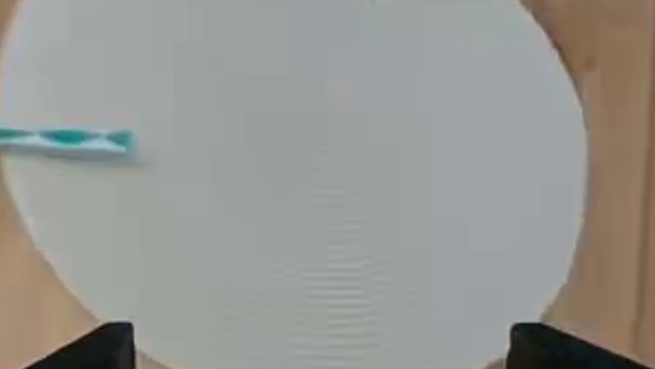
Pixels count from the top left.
depth reading for pixel column 67, row 137:
38 centimeters
spatial distance pixel column 67, row 137 to pixel column 642, row 295:
35 centimeters
closer one (pixel column 269, row 99, pixel column 64, row 302):
Pixel column 64, row 302
pixel column 642, row 295 depth value:
45 centimeters
pixel column 93, row 77 vs pixel column 587, row 203 farther:
Pixel column 587, row 203
distance between pixel column 587, row 203 and pixel column 269, row 99:
21 centimeters
